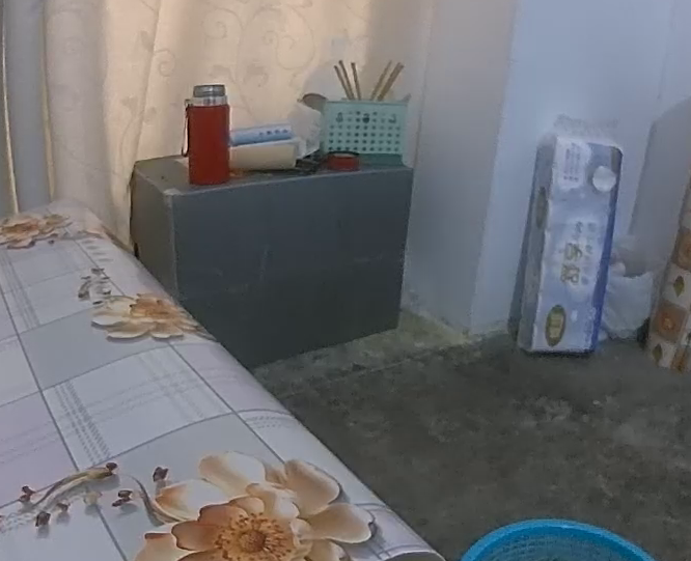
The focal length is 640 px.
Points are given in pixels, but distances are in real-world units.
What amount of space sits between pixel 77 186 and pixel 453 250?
82.7cm

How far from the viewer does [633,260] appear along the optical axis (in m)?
1.518

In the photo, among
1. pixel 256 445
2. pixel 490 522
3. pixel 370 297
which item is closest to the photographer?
pixel 256 445

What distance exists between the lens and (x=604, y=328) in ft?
4.794

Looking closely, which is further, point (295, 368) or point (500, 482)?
point (295, 368)

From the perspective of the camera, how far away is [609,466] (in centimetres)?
103.2

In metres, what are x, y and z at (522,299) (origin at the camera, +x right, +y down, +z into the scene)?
(0.410, 0.036, 1.447)

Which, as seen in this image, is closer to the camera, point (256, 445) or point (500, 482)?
point (256, 445)

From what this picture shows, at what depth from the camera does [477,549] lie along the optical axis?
0.577 metres

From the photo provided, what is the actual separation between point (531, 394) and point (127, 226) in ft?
2.992

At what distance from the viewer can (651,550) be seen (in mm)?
833

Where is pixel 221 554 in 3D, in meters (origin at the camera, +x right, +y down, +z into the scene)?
(-0.055, 0.115, 0.250)

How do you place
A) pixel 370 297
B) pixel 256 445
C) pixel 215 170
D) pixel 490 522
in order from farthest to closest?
1. pixel 370 297
2. pixel 215 170
3. pixel 490 522
4. pixel 256 445

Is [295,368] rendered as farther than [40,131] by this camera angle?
Yes

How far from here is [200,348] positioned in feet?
1.409

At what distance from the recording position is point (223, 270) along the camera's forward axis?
118.4 centimetres

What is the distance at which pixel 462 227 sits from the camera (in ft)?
4.653

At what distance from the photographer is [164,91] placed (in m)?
1.283

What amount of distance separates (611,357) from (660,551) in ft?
2.162

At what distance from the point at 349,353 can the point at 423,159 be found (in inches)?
19.03

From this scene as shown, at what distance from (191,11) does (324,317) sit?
72.6 cm

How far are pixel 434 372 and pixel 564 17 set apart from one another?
0.843 m

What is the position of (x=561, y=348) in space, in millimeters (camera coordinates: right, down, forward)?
(493, 146, 1391)
